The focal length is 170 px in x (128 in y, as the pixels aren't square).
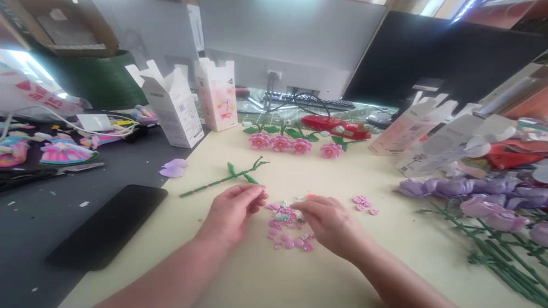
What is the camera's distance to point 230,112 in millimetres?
541

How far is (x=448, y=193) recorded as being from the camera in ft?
1.26

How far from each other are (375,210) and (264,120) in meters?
0.51

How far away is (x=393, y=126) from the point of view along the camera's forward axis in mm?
487

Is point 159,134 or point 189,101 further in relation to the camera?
point 159,134

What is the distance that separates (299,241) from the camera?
0.28 m

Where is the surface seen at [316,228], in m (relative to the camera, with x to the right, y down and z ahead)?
(0.062, 0.143, 0.235)

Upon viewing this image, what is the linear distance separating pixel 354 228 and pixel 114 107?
0.81m

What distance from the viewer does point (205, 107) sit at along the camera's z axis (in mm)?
501

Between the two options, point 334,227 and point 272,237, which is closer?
point 334,227

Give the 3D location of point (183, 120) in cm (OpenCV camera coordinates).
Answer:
(-20.4, -9.9, 40.4)

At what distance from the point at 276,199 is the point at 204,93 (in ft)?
1.29

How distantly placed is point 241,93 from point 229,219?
0.78 meters

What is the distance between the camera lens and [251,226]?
28.9cm

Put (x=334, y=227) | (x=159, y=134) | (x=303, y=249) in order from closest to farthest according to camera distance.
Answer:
(x=334, y=227) < (x=303, y=249) < (x=159, y=134)

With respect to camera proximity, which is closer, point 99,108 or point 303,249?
point 303,249

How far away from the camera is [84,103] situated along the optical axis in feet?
1.85

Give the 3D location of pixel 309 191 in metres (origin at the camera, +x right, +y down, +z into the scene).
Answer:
(0.079, 0.114, 0.379)

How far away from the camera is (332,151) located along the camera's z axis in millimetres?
476

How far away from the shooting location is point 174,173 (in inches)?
14.76

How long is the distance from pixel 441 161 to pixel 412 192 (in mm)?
133

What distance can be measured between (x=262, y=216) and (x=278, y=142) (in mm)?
262

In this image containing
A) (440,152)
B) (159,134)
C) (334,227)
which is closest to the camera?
(334,227)
